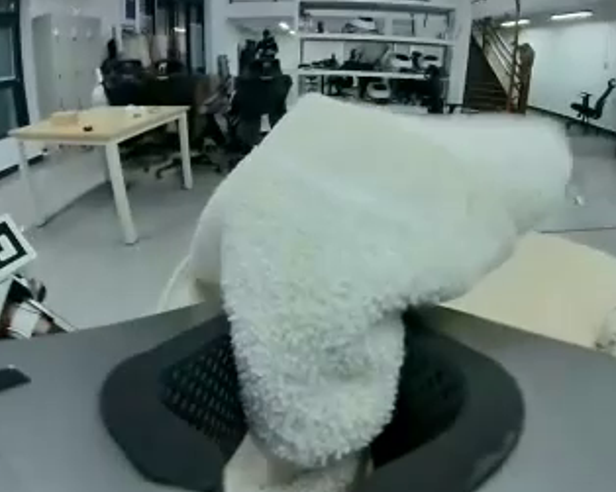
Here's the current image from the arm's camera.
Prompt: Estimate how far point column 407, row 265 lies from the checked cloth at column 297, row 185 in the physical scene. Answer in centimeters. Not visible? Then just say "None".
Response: None

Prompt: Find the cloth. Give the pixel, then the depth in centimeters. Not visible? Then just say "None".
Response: column 361, row 251, 7.9 cm

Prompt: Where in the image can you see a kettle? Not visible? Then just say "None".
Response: None

